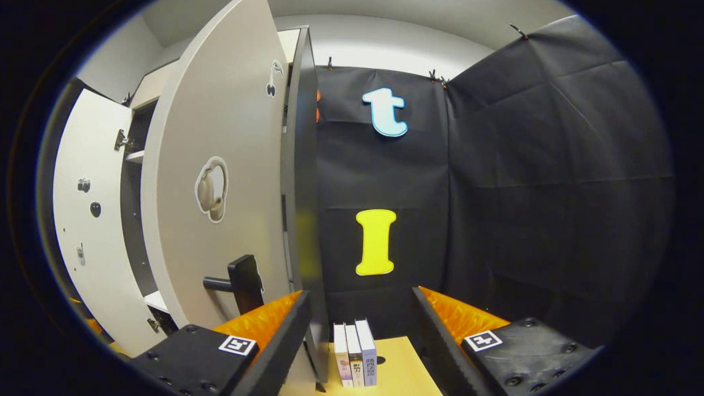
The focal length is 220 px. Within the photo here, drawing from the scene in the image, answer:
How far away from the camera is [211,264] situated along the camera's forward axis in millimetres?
132

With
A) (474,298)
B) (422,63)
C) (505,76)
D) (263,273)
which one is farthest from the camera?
(422,63)

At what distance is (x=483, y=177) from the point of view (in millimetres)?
695

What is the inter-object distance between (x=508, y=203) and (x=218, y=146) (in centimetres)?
77.4

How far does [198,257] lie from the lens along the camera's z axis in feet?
0.386

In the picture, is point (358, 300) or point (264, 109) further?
point (358, 300)

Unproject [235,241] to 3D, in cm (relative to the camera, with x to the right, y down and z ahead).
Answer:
(-11.0, 4.7, 17.5)

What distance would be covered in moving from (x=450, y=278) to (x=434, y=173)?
54.5cm

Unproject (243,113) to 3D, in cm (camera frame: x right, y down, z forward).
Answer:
(-11.6, -10.1, 18.7)

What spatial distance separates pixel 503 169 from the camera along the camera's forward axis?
1.968ft

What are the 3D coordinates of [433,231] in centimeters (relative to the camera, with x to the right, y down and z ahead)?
(35.1, 16.6, 85.9)

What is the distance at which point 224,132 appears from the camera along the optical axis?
0.519 feet

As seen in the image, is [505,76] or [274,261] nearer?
[274,261]

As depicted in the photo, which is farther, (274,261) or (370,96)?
(370,96)

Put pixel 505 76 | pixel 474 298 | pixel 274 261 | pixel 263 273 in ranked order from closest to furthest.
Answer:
1. pixel 263 273
2. pixel 274 261
3. pixel 505 76
4. pixel 474 298

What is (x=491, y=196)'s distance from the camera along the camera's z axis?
65.9 centimetres

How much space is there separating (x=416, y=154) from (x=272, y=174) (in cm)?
70.5

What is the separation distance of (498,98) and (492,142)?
8.07 inches

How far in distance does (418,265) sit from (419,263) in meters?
0.011

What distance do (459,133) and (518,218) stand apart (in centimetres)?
49.8

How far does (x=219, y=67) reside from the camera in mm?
125

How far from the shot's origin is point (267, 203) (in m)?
0.268

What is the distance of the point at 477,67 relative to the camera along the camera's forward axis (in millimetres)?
642
